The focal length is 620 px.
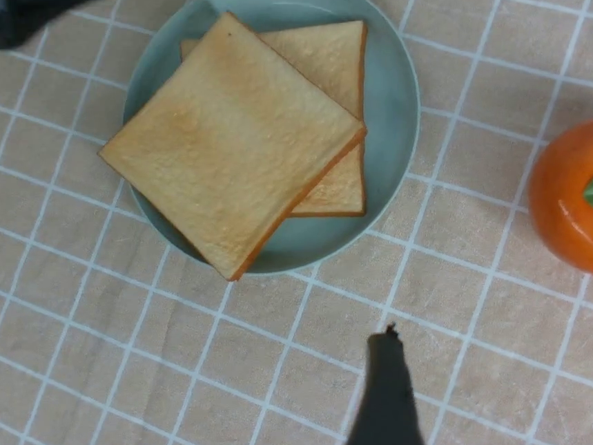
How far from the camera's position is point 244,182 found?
1.173 feet

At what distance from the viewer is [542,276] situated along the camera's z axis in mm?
352

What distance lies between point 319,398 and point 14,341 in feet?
0.684

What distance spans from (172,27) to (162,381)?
0.224 meters

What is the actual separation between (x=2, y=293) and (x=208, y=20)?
0.229 m

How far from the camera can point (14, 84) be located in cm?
44.1

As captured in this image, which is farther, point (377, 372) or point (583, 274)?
point (583, 274)

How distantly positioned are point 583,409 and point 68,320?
314mm

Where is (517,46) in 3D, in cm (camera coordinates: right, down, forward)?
(12.9, -10.3, 37.2)

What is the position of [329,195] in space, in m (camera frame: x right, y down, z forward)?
(0.019, -0.016, 0.365)

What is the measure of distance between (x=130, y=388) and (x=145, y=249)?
0.291 ft

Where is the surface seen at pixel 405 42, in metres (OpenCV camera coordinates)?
(0.066, -0.109, 0.382)

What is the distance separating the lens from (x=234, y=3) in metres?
0.399

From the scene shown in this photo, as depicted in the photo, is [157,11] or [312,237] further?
[157,11]

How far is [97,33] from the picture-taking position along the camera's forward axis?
0.432 m

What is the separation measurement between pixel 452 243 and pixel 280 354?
0.398 feet

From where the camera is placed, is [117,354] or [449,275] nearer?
[449,275]

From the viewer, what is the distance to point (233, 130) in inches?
14.27

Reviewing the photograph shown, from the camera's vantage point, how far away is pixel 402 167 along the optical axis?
1.186 feet

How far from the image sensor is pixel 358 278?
0.374 m

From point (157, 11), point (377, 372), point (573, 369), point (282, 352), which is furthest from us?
point (157, 11)

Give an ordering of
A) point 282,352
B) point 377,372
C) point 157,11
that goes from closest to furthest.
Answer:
point 377,372
point 282,352
point 157,11

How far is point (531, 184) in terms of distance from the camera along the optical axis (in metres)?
0.323
